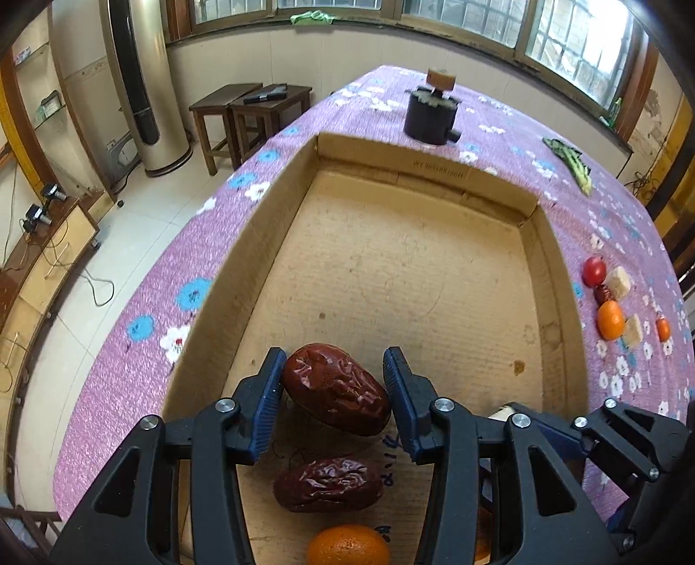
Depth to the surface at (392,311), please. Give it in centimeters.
The surface at (392,311) sits 14.9 centimeters from the camera.
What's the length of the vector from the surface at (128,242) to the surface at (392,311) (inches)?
A straight line from the surface at (128,242) to the surface at (392,311) would be 59.9 inches long.
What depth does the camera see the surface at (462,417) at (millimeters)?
The distance between the lens and the surface at (462,417) is 69 millimeters.
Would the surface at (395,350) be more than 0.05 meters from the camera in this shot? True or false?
true
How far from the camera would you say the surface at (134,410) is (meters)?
The surface at (134,410) lies at roughly 0.105 meters from the camera.
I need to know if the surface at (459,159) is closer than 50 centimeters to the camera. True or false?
true
